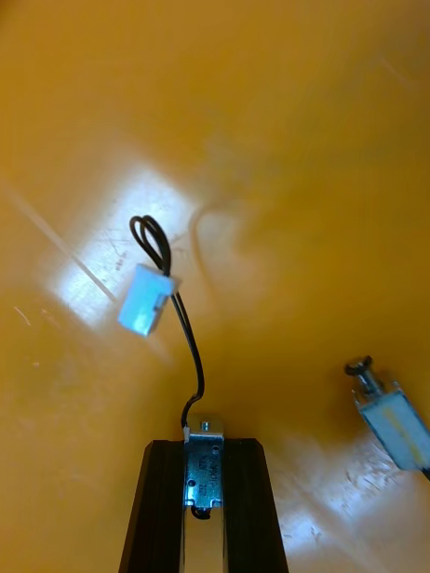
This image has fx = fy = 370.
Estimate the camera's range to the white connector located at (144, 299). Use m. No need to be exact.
0.10m.

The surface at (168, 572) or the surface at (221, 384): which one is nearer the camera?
The surface at (168, 572).

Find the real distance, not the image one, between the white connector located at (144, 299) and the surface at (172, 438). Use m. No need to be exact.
0.04m.

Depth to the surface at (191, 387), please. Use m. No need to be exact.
0.10m.

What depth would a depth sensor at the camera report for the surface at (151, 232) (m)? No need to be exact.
0.09m.

